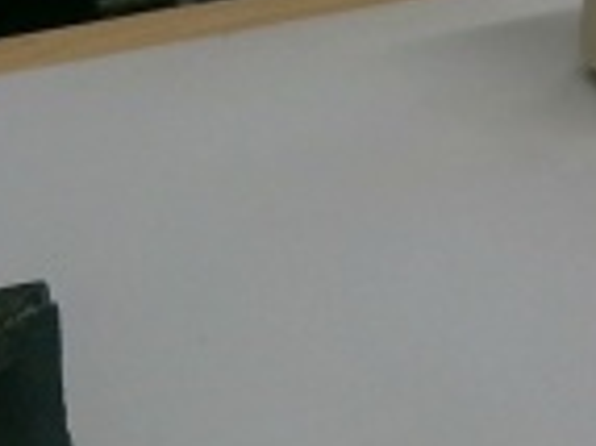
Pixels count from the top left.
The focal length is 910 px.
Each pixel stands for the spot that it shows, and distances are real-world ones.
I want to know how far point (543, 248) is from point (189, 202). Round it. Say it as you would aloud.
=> twelve centimetres
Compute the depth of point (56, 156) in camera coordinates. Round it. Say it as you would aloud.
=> thirty-five centimetres
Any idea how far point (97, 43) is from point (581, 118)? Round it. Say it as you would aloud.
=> twenty-six centimetres
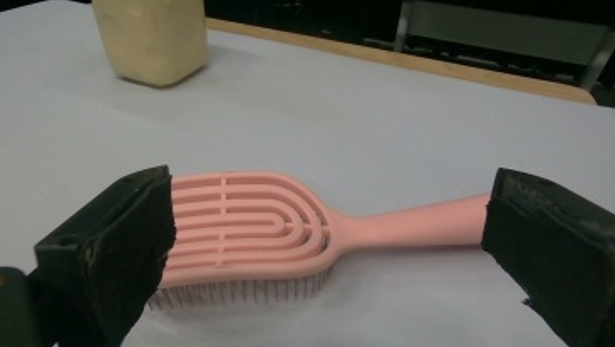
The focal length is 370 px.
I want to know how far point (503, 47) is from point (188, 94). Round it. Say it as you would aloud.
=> one hundred fifty-seven centimetres
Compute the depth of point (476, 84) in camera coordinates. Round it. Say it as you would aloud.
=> thirty-nine centimetres
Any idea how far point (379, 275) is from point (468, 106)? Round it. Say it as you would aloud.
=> twenty-three centimetres
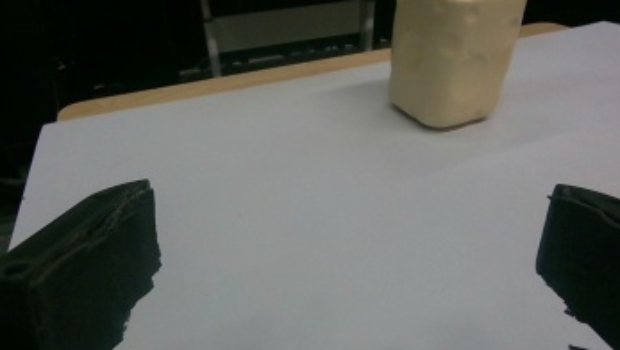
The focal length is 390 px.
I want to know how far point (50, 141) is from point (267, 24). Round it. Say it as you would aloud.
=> one hundred fifty-two centimetres
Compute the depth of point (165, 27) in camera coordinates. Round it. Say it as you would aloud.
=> one hundred fifty-eight centimetres
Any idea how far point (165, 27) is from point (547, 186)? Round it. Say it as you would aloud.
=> one hundred sixty-two centimetres
